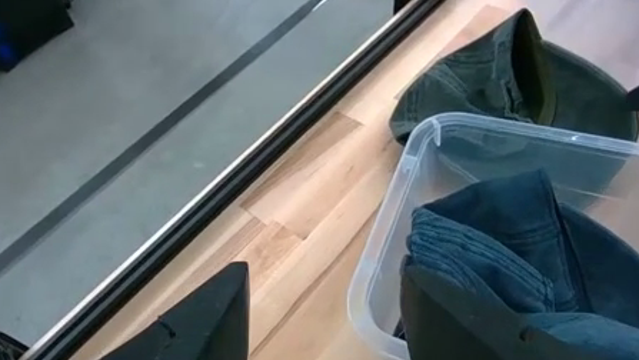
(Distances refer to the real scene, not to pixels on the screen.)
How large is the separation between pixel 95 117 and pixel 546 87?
6.362 feet

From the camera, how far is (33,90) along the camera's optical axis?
2.149 meters

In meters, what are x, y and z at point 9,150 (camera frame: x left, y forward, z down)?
(1.349, 1.920, -0.129)

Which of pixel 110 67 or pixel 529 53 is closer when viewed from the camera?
pixel 529 53

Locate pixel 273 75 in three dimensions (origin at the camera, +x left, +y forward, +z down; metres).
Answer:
(0.198, 1.973, -0.442)

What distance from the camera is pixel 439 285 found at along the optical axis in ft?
0.312

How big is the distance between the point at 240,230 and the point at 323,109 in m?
0.189

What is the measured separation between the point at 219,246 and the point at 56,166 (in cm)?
166.5

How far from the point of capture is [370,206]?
19.09 inches

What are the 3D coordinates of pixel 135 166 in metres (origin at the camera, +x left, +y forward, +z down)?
(0.720, 1.760, -0.053)

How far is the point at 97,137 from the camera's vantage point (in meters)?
1.899

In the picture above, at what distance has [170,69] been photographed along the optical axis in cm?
210.8

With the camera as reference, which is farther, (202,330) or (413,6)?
(413,6)

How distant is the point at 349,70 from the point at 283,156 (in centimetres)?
15.0

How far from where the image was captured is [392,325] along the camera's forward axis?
0.389 m

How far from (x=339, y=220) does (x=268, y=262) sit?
8.5cm

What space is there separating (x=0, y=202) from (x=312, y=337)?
1839 millimetres

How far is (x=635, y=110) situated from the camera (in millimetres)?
416

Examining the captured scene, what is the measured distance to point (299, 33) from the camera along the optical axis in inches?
83.83

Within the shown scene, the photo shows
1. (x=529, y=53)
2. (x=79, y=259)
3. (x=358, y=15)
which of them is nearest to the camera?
(x=529, y=53)

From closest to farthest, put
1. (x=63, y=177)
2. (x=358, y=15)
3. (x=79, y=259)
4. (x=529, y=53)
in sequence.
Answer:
(x=529, y=53) < (x=79, y=259) < (x=63, y=177) < (x=358, y=15)

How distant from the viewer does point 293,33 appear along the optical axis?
7.004 ft
